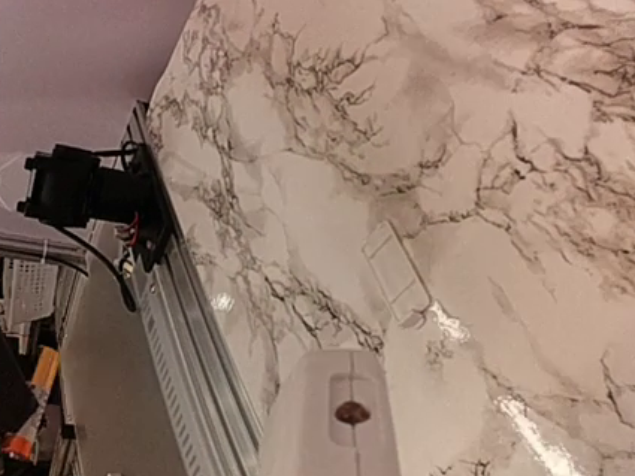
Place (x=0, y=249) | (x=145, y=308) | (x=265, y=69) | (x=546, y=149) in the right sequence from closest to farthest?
(x=546, y=149)
(x=265, y=69)
(x=145, y=308)
(x=0, y=249)

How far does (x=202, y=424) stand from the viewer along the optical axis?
398 millimetres

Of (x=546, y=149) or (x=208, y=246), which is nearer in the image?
(x=546, y=149)

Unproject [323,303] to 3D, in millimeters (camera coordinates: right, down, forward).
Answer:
(4, 39, 307)

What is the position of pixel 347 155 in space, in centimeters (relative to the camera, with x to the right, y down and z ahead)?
(1.8, -5.0, 31.2)

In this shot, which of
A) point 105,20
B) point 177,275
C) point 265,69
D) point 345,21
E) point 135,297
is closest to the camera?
point 345,21

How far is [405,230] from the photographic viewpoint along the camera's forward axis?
0.26 metres

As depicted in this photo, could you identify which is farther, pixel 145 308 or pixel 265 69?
pixel 145 308

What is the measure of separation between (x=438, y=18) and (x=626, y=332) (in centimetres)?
19.3

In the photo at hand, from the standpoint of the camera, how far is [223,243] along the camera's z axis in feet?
1.39

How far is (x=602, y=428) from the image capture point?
6.43 inches

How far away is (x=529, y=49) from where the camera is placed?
0.710 ft

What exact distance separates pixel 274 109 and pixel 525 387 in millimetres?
282

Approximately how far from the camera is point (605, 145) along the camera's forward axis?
0.597ft

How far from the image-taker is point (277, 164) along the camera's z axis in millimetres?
375

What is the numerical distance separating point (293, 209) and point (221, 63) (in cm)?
22.7

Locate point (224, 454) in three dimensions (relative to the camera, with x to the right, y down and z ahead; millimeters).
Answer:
(-71, 168, 371)

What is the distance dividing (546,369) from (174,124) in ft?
1.65

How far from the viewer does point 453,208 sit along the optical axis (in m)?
0.24

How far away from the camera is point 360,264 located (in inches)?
11.29

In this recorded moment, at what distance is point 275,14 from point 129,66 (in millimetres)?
359

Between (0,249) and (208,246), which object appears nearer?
(208,246)

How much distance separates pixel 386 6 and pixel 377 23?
1.2 cm
